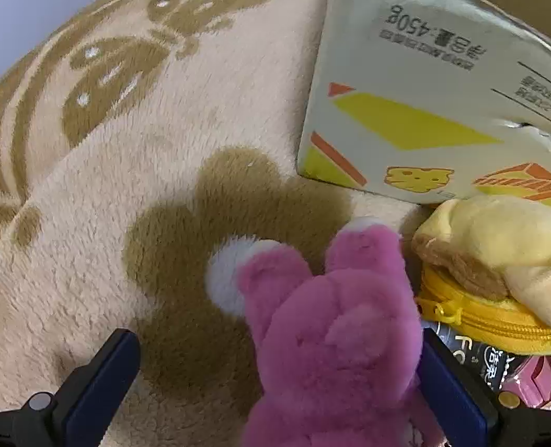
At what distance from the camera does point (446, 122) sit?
0.087m

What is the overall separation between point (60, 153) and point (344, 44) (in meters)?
0.175

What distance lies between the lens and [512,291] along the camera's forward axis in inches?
2.83

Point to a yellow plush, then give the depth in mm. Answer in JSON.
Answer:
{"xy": [540, 258], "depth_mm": 66}

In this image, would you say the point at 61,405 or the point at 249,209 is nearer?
the point at 61,405

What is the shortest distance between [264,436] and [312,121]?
0.105 meters

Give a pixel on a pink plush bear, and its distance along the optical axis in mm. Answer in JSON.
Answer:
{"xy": [331, 384], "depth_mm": 76}

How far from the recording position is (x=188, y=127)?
0.159 m

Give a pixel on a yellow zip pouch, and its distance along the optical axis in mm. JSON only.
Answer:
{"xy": [482, 321], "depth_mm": 76}

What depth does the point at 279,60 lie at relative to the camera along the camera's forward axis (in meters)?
0.178

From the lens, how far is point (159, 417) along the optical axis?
0.353 feet

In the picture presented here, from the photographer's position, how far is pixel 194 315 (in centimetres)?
12.5

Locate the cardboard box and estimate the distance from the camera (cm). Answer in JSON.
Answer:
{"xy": [462, 108], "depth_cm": 7.9}

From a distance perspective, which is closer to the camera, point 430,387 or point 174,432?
point 430,387

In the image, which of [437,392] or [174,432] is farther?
[174,432]

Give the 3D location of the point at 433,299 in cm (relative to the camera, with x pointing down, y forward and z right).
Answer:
(2.4, 9.3, 5.1)

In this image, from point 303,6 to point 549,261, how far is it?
0.226 m

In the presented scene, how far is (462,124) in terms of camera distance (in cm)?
8.6

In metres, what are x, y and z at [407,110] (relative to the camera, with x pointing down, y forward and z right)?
(-0.035, 0.088, 0.040)

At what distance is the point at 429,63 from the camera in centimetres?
6.7

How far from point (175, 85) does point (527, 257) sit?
18.4 centimetres
